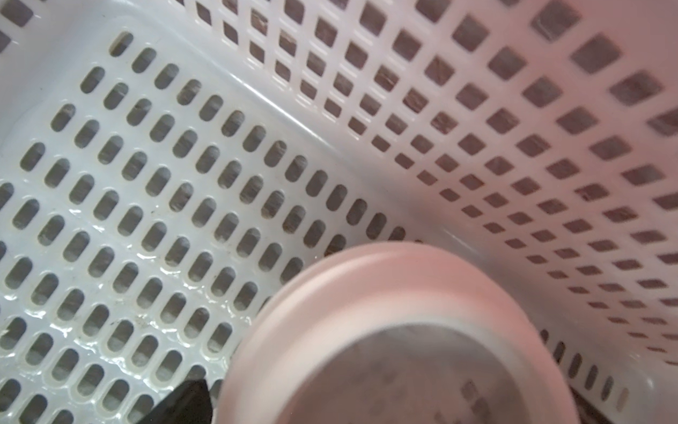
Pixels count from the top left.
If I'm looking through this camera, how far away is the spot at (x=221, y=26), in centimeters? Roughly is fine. 12 cm
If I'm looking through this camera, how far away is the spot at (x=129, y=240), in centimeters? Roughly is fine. 13 cm
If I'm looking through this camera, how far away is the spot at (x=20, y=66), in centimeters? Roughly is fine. 13 cm
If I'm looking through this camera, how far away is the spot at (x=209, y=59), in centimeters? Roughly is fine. 14 cm
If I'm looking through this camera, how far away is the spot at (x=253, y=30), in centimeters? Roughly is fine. 11 cm
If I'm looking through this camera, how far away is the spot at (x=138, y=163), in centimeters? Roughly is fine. 13 cm
